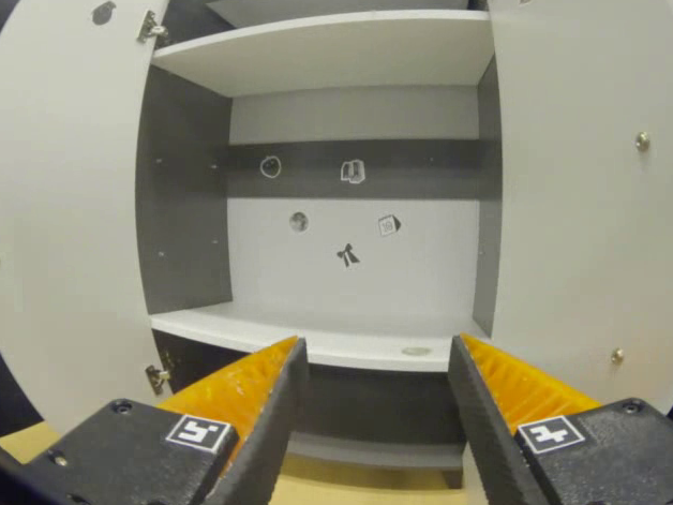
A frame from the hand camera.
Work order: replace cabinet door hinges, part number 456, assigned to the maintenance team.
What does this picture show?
A gripper with two orange-padded fingers is in front of an open white and dark grey cabinet with a few small stickers on its back panel.
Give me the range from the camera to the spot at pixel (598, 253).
12.6 cm
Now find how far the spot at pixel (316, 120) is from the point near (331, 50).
21.5 cm
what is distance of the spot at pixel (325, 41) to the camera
36.1 cm
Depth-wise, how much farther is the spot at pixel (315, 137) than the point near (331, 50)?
22.2 cm
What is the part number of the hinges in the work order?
The part number of the hinges is 456.
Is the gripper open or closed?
It is open.
